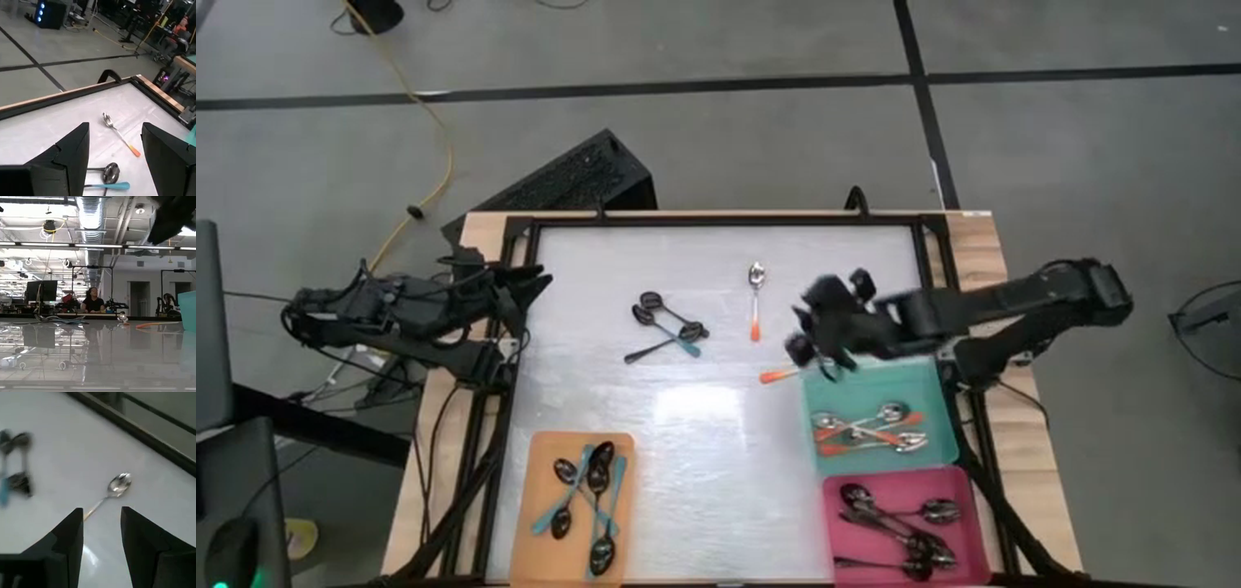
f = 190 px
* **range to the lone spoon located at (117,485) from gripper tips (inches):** 10.6
